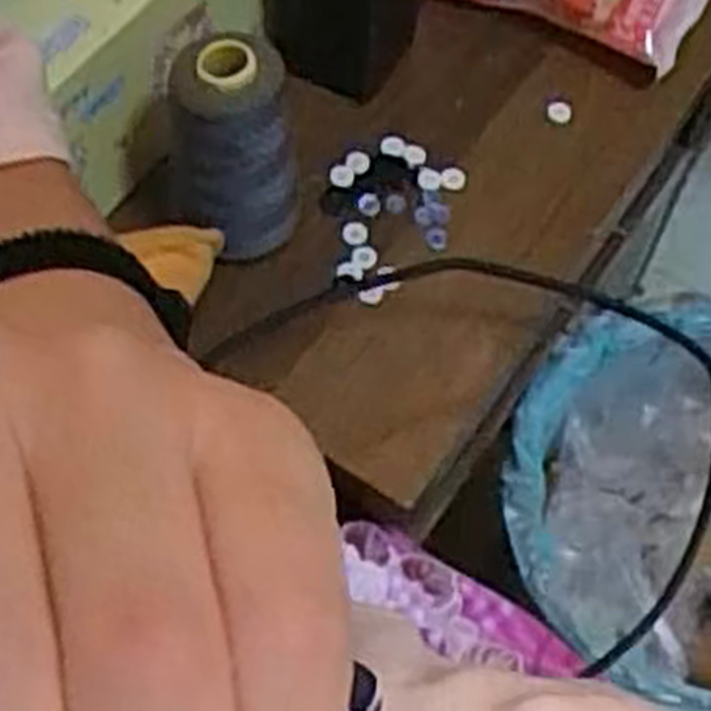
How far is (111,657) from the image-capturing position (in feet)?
0.419

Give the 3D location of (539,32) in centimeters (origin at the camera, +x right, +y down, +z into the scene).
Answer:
(9.4, -16.5, 62.0)

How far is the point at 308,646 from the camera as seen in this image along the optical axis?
13.8 cm

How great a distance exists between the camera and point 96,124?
1.655 ft

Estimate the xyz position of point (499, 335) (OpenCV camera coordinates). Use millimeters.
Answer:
(65, -9, 560)

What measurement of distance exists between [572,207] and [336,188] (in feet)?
0.365

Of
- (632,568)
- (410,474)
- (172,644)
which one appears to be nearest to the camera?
(172,644)

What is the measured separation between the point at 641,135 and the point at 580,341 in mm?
213

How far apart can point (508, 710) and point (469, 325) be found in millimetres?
220

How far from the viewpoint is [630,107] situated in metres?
0.605

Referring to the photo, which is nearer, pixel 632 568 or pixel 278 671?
pixel 278 671

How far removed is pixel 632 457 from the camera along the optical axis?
0.805 meters

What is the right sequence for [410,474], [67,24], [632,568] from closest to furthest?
[67,24] < [410,474] < [632,568]

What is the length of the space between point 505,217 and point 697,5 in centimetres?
15.4

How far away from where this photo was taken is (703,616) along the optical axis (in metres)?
0.765

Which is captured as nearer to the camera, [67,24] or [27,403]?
[27,403]

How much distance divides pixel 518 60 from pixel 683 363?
245 millimetres

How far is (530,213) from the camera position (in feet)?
1.895

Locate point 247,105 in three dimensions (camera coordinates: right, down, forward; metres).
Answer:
(-0.042, -0.098, 0.481)

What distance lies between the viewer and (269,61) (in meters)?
0.497

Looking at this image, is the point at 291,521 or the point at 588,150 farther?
the point at 588,150

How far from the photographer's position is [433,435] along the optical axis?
555 mm

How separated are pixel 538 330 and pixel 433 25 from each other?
0.182 meters
